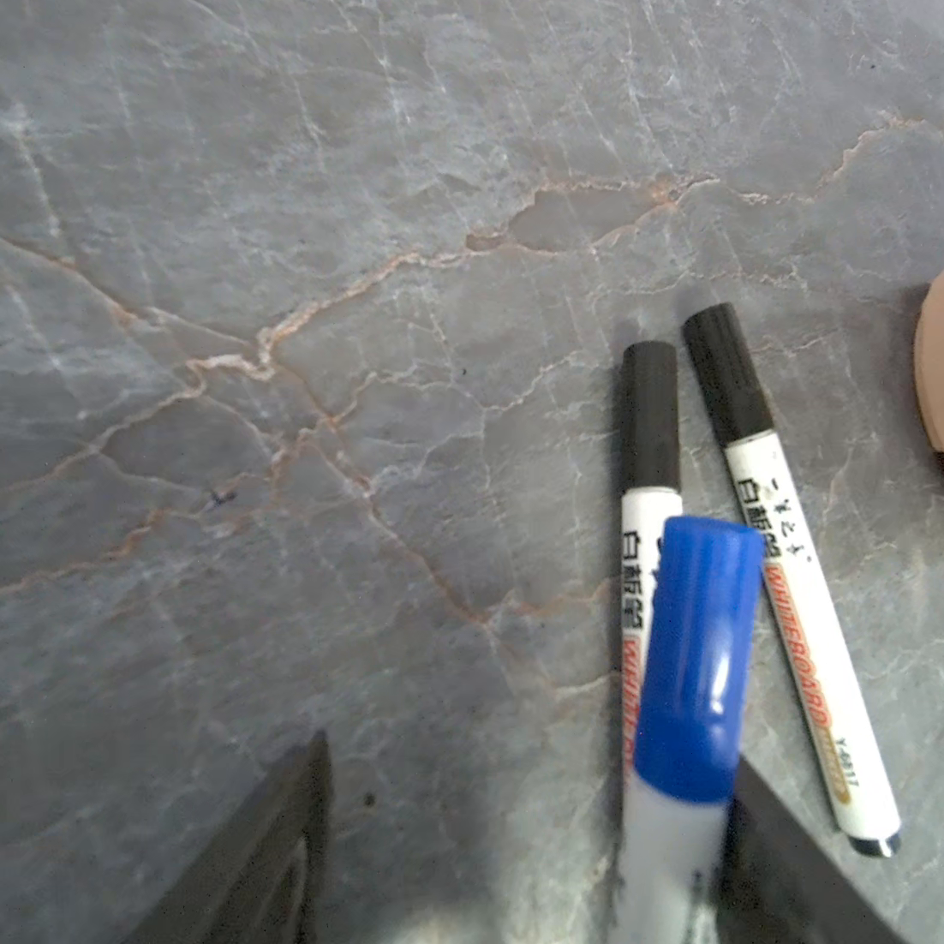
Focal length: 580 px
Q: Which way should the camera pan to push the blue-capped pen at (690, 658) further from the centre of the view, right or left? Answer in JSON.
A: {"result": "left"}
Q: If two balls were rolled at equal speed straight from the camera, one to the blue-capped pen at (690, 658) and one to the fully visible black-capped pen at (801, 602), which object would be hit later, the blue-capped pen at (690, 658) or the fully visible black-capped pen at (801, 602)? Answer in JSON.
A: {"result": "the fully visible black-capped pen"}
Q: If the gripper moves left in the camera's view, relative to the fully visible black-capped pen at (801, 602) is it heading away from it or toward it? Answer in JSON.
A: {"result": "away from it"}
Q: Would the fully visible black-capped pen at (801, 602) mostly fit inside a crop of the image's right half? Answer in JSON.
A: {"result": "yes"}
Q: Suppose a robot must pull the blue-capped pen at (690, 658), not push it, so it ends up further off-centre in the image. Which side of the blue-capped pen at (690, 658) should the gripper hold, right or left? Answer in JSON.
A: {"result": "right"}
